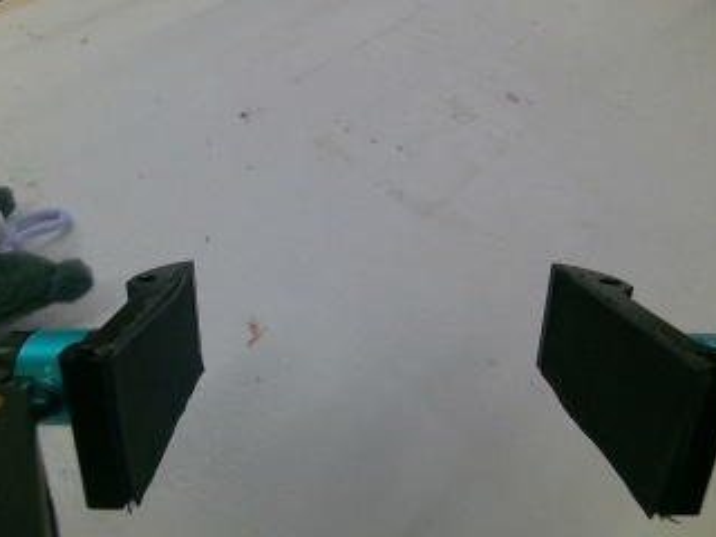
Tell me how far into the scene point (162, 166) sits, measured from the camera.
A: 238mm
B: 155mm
A: 238mm
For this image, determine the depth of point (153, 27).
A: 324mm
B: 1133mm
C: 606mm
A: 324mm
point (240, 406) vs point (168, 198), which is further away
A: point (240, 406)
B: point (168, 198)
B: point (168, 198)
